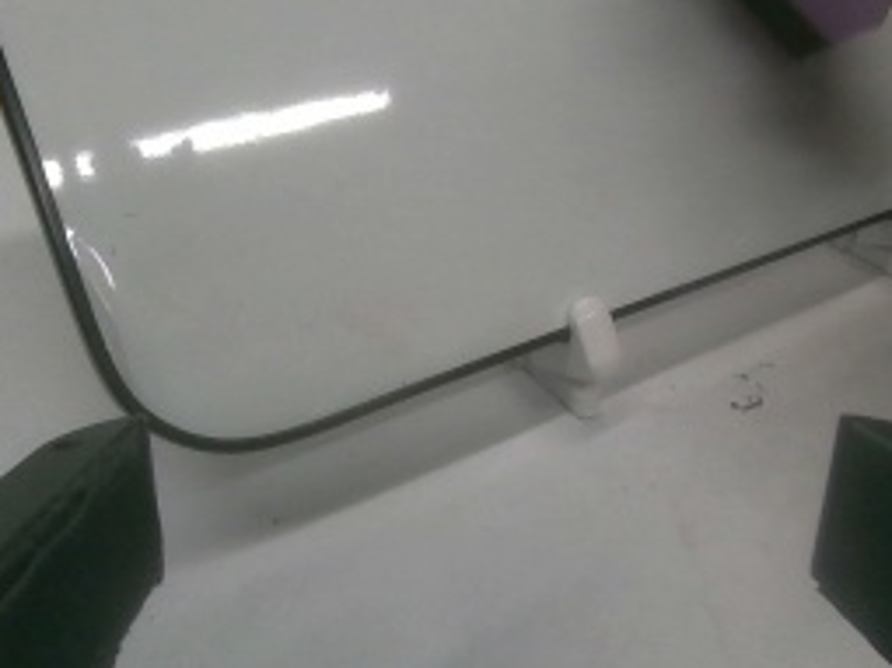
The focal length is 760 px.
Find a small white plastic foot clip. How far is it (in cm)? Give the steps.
Location: (575, 365)
Endpoints: (556, 394), (613, 324)
Span in the image = √((613 - 556)² + (394 - 324)²) = 90 px
Real span ≈ 2.7 cm
Distance from the camera = focal length · real span / span in the image = 760 · 2.7 / 90 = 22.8 cm
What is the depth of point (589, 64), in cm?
21.5
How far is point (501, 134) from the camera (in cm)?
20.2
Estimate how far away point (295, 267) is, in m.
0.176
